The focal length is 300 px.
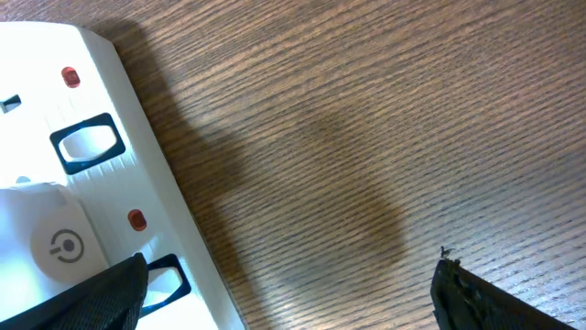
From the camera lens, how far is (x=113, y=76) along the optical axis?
111 millimetres

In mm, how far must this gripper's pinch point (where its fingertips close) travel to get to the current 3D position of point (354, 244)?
33

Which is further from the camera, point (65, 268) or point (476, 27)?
point (476, 27)

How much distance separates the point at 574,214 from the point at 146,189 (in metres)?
0.15

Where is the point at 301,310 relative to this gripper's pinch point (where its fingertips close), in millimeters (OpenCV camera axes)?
(5, 24, 25)

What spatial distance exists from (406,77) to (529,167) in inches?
2.15

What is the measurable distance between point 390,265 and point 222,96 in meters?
0.09

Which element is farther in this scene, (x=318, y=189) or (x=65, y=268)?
(x=318, y=189)

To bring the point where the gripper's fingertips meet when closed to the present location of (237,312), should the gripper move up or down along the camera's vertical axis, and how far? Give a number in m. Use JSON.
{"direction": "down", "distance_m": 0.027}

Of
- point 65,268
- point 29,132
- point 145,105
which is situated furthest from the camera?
point 145,105

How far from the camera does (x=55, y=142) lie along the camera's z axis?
101mm

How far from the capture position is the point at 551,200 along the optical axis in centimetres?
10.5

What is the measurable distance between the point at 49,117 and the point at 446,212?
145 mm

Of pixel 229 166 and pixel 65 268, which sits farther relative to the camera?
pixel 229 166

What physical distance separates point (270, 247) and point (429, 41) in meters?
0.10

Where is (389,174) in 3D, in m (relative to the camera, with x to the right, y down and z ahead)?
(0.038, 0.004, 0.112)

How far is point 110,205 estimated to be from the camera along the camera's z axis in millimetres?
102

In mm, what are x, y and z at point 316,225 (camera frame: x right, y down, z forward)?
(10, 24, 117)

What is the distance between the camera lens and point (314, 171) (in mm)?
116

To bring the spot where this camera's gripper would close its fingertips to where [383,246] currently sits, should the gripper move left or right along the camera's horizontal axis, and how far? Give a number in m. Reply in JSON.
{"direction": "right", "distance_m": 0.036}

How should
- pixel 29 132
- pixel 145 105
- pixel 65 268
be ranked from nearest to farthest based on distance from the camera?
pixel 65 268, pixel 29 132, pixel 145 105

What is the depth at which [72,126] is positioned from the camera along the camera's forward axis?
0.10 m

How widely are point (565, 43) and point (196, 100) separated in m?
0.14

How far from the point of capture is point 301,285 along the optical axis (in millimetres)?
119

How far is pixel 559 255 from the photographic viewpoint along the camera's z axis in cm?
10.6

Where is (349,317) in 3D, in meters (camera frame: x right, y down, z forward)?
(0.024, 0.061, 0.118)

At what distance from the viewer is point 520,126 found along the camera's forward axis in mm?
105
